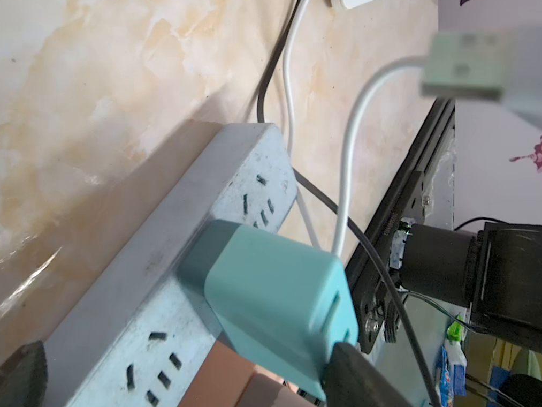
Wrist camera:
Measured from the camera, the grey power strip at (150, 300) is 11.0 cm away.
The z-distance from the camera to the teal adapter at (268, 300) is 10.8 cm.
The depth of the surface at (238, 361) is 16.9 cm.
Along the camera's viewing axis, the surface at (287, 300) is 10.7 cm out.
